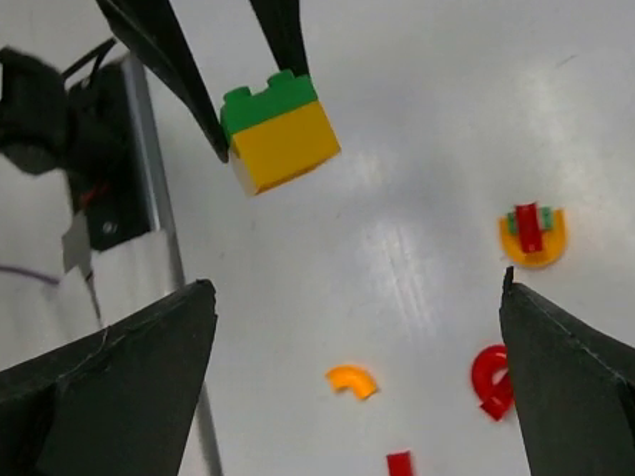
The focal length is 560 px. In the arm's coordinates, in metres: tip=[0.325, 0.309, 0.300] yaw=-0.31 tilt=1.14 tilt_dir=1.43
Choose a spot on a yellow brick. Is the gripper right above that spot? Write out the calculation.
Yellow brick: at (283, 147)
Going straight down, the gripper lands at: (508, 337)
Offset right in the image ≈ -0.032 m
Offset up in the image ≈ 0.051 m
Image right, in the arm's axes = (cos(yaw), sin(yaw)) = (cos(-0.31), sin(-0.31)) = (0.952, -0.305)
Image up, in the arm's axes = (-sin(yaw), cos(yaw)) = (0.305, 0.952)
Move = offset right · image right + offset up · image up = -0.032 · (0.952, -0.305) + 0.051 · (0.305, 0.952) = (-0.015, 0.058) m
Target = tip + move = (0.325, 0.309) + (-0.015, 0.058) = (0.310, 0.367) m
Length of the move = √((-0.015)² + 0.058²) = 0.060 m
Lined up (within 0.02 m)? 0.060 ≥ 0.02, so no
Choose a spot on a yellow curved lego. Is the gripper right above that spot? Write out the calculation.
Yellow curved lego: at (353, 378)
Going straight down, the gripper lands at: (508, 337)
Offset right in the image ≈ -0.118 m
Offset up in the image ≈ -0.031 m
Image right, in the arm's axes = (cos(yaw), sin(yaw)) = (cos(-0.31), sin(-0.31)) = (0.952, -0.305)
Image up, in the arm's axes = (-sin(yaw), cos(yaw)) = (0.305, 0.952)
Move = offset right · image right + offset up · image up = -0.118 · (0.952, -0.305) + (-0.031) · (0.305, 0.952) = (-0.122, 0.006) m
Target = tip + move = (0.325, 0.309) + (-0.122, 0.006) = (0.203, 0.315) m
Length of the move = √((-0.122)² + 0.006²) = 0.122 m
Lined up (within 0.02 m)? 0.122 ≥ 0.02, so no
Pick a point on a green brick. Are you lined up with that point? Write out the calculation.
Green brick: at (245, 109)
Going straight down, the gripper lands at: (508, 337)
Offset right in the image ≈ -0.042 m
Offset up in the image ≈ 0.062 m
Image right, in the arm's axes = (cos(yaw), sin(yaw)) = (cos(-0.31), sin(-0.31)) = (0.952, -0.305)
Image up, in the arm's axes = (-sin(yaw), cos(yaw)) = (0.305, 0.952)
Move = offset right · image right + offset up · image up = -0.042 · (0.952, -0.305) + 0.062 · (0.305, 0.952) = (-0.021, 0.072) m
Target = tip + move = (0.325, 0.309) + (-0.021, 0.072) = (0.304, 0.381) m
Length of the move = √((-0.021)² + 0.072²) = 0.075 m
Lined up (within 0.02 m)? 0.075 ≥ 0.02, so no
